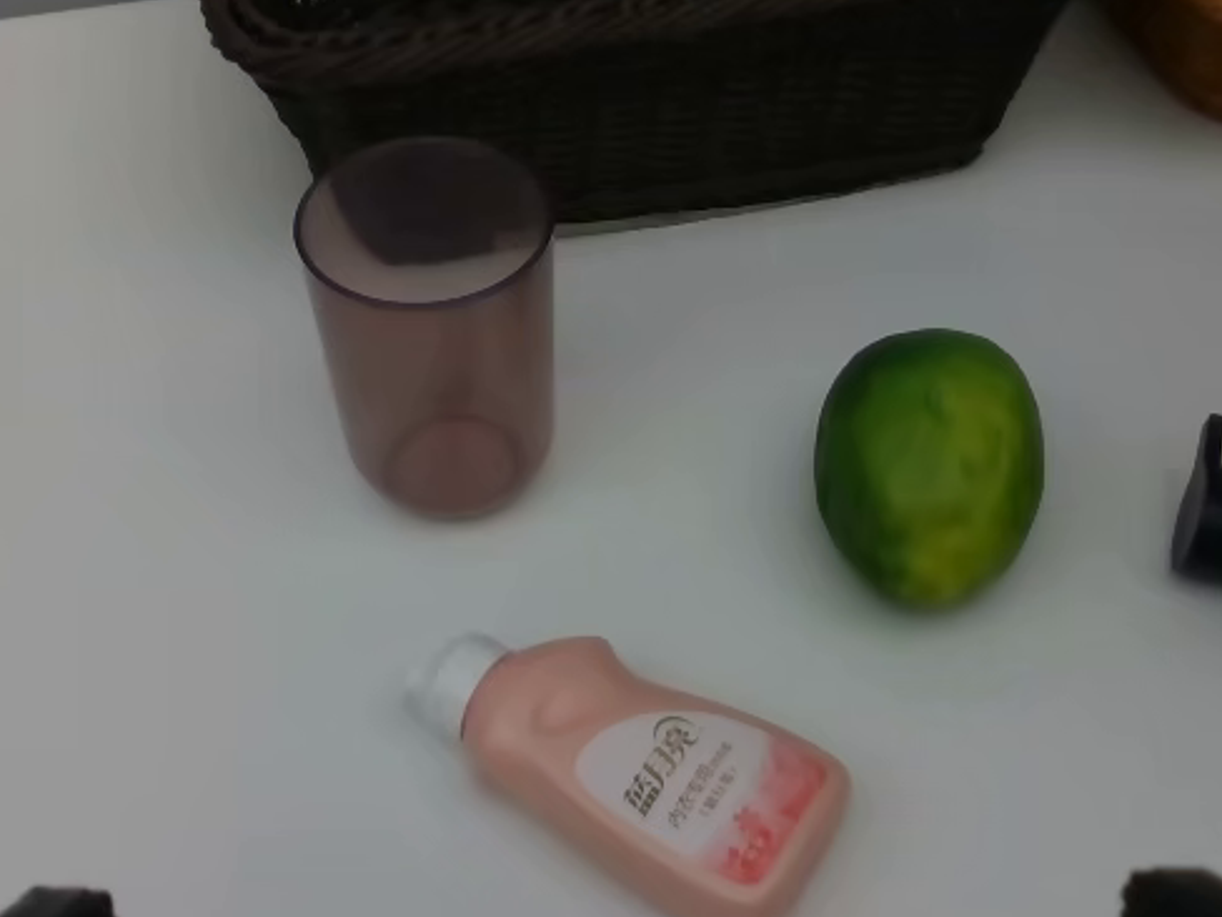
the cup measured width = 6 cm.
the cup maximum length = 11 cm.
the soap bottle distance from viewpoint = 38 cm.
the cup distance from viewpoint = 39 cm.
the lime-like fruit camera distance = 41 cm.
